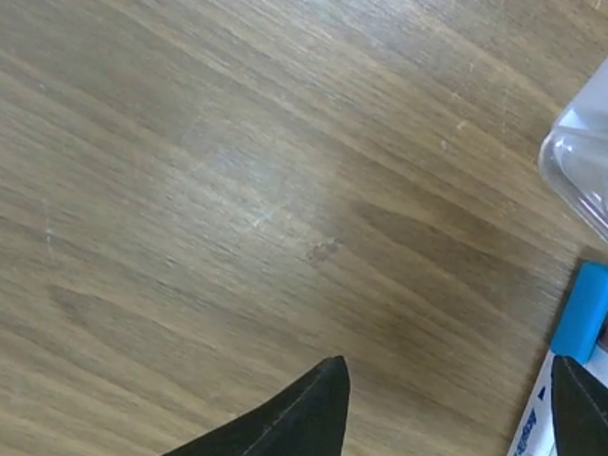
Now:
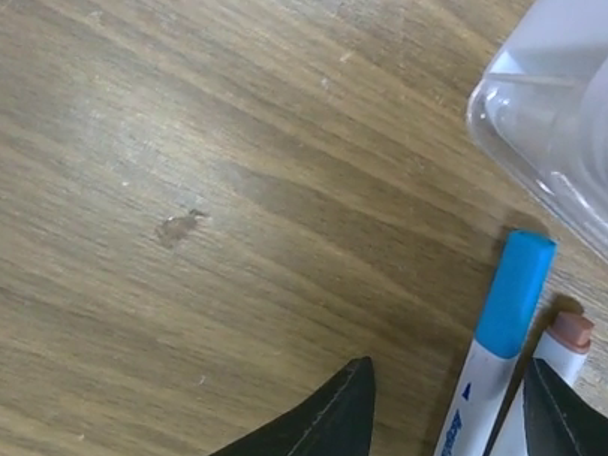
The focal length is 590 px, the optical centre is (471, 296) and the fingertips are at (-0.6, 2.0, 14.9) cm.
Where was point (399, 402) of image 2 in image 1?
[483, 401]
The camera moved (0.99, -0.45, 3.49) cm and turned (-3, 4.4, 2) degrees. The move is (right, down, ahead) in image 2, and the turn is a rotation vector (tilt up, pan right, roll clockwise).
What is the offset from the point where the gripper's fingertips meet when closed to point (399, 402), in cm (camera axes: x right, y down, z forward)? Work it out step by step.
Match in image 1: (483, 401)
Lens distortion: small
Without the rotation = (483, 401) rotated by (3, -4.4, -2) degrees = (441, 370)
Disparity in x = 441 − 399 = 42 px
Pixels from centre = 441 − 471 = -30 px
Depth = (focal length × move right − pixels from centre × move ahead) ÷ disparity = (590 × 0.99 − (-30) × 3.49) ÷ 42 = (584.1 − (-104.7)) ÷ 42 = 688.8 ÷ 42 = 16.4 cm
Right of the camera = (x − centre x) × depth ÷ focal length = (399 − 471) × 16.4 ÷ 590 = -2.0 cm
Down from the camera = (y − centre y) × depth ÷ focal length = (402 − 296) × 16.4 ÷ 590 = 2.9 cm
From the fingertips = (right, down, depth) − fingertips = (-2.0, 2.9, 16.4) − (-0.6, 2.0, 14.9) = (-1.4, 0.9, 1.5) cm
Between the fingers? maybe
